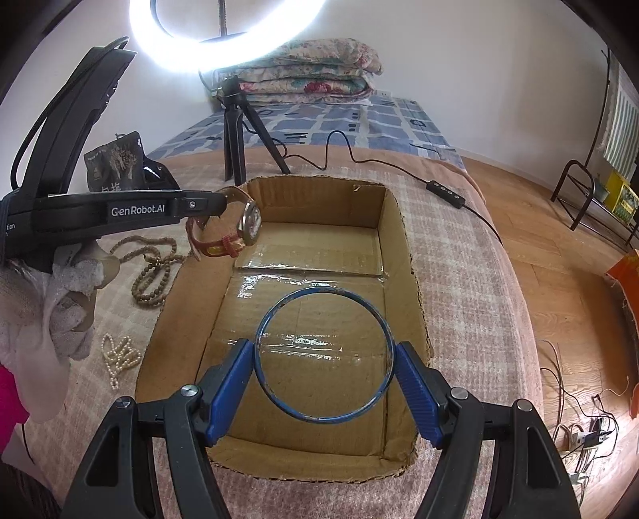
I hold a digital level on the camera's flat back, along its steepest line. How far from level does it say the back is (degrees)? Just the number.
44

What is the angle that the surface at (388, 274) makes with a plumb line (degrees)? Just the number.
12

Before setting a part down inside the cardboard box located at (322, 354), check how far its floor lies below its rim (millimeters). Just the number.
57

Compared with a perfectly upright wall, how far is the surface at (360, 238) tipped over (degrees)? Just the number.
89

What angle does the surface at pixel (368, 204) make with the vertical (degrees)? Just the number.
3

